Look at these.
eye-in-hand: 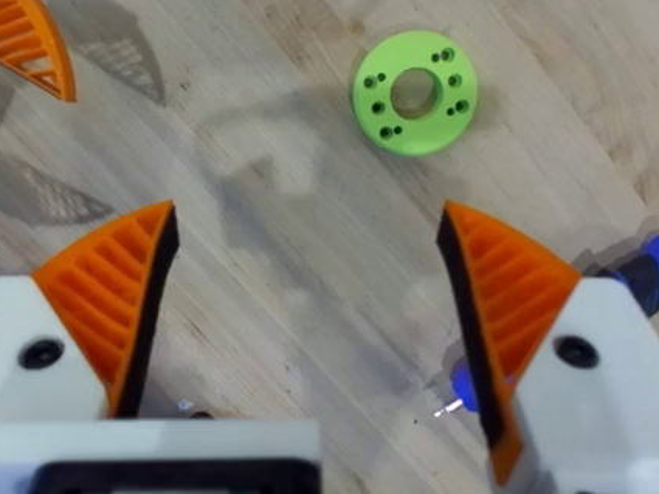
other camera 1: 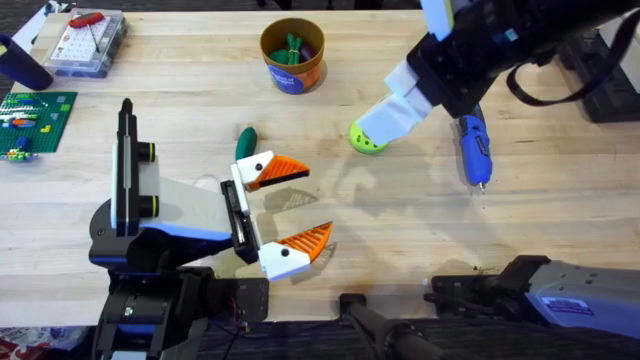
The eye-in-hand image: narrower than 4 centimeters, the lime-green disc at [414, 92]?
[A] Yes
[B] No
B
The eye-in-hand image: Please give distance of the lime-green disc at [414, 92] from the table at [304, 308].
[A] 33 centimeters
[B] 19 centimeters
B
